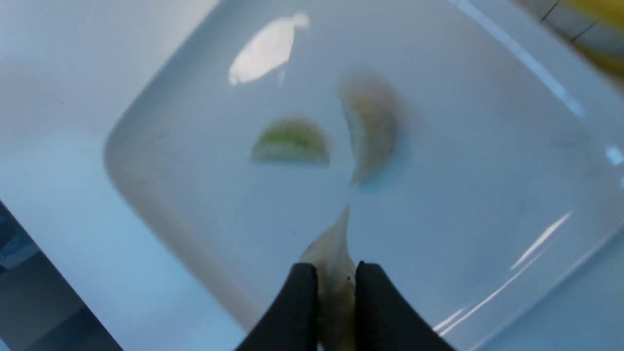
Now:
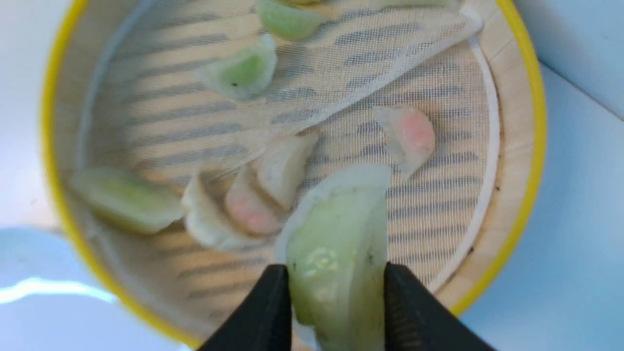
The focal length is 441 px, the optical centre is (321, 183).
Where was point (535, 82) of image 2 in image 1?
out of view
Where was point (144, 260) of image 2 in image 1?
out of view
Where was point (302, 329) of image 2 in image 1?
moved
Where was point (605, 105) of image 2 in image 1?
out of view
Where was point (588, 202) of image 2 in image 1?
out of view
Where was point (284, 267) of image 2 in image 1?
on the gripper
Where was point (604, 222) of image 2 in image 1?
out of view
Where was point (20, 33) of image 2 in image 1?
out of view
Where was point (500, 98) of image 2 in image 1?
out of view
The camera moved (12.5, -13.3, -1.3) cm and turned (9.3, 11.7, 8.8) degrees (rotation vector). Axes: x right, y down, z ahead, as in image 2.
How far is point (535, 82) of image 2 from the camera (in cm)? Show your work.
In image 1: out of view, so can't triangulate
Depth by eye ≈ 22.0 cm
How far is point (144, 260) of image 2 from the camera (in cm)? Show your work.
In image 1: out of view, so can't triangulate
Depth by eye ≈ 25.6 cm
